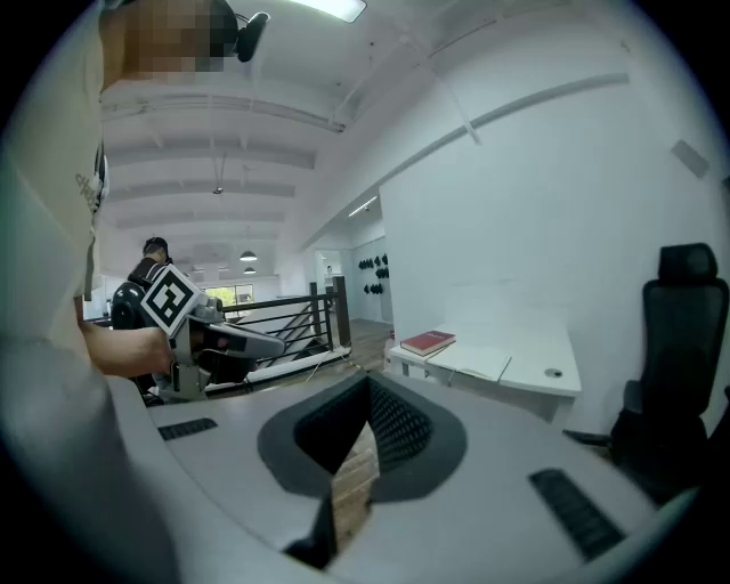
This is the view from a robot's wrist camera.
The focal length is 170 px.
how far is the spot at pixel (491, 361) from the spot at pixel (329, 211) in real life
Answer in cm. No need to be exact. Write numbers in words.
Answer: two hundred fifty-five centimetres
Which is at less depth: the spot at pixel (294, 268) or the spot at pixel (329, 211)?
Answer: the spot at pixel (329, 211)
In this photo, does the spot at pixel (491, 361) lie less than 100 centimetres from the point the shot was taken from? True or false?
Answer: true
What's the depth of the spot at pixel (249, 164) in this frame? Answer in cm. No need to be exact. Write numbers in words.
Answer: two hundred thirty-four centimetres
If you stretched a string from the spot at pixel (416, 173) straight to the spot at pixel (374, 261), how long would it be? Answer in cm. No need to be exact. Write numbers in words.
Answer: three hundred nineteen centimetres
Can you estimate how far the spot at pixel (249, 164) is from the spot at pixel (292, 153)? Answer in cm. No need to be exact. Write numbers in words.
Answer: eighty-one centimetres
